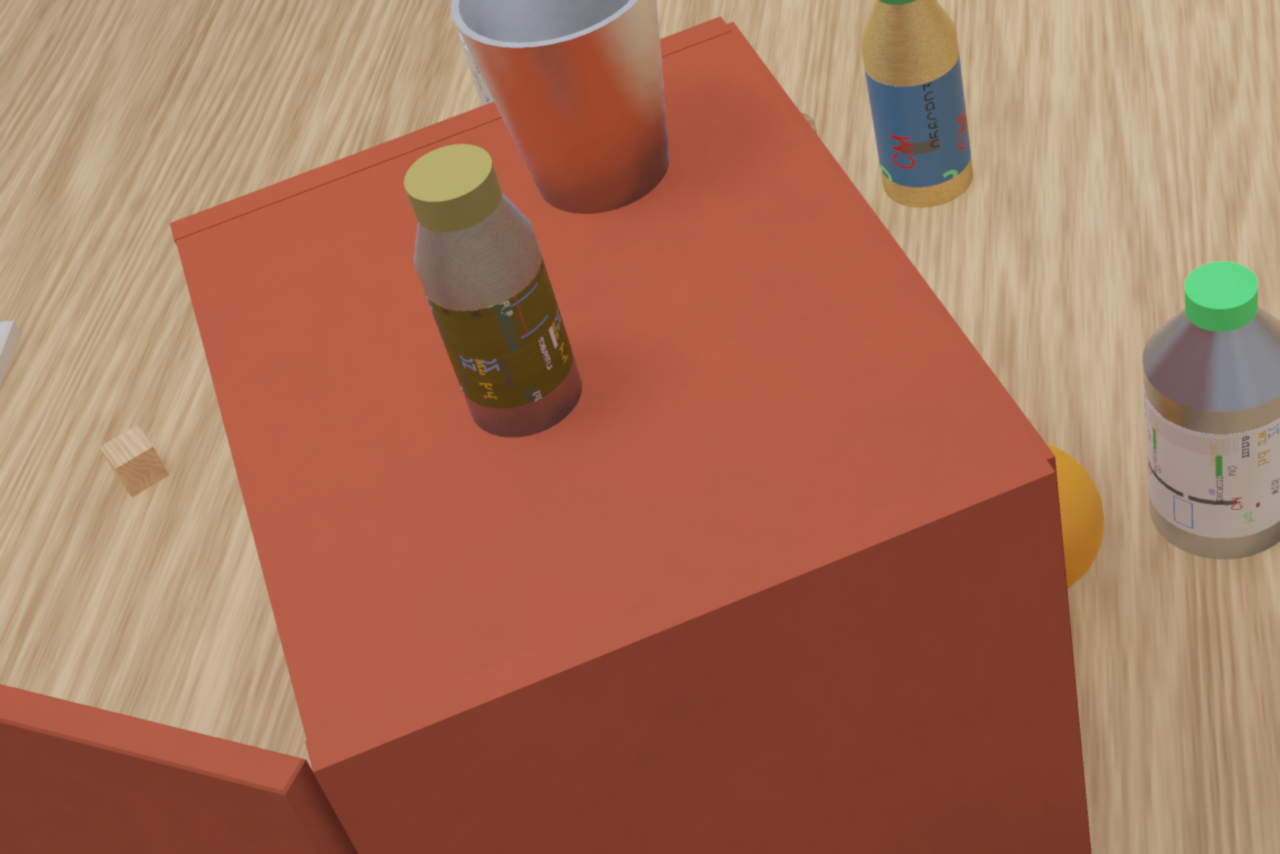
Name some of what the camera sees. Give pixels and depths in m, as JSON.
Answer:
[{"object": "cup", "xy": [576, 93], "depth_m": 0.740}, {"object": "cube", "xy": [134, 461], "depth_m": 1.082}]

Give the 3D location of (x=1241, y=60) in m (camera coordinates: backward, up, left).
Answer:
(-1.160, 0.216, -0.354)

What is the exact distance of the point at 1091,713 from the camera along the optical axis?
0.86 metres

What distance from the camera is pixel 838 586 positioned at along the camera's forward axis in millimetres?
644

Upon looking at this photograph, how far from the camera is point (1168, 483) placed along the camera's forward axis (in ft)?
2.92

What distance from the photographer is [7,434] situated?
1156mm

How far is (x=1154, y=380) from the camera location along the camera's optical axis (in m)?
0.86

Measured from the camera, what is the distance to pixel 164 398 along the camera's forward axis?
1149 millimetres

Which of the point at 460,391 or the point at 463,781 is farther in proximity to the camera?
the point at 460,391

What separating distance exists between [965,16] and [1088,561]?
487 mm

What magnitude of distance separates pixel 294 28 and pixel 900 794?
87.3 cm

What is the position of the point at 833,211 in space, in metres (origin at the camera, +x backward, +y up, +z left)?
(-0.760, 0.083, -0.075)

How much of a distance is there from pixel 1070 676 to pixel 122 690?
502mm

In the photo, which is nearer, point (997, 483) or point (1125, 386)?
point (997, 483)

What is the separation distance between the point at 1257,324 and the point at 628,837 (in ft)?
1.17

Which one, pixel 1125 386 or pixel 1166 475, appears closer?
pixel 1166 475

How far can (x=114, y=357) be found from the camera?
3.892ft

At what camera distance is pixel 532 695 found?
0.63 metres
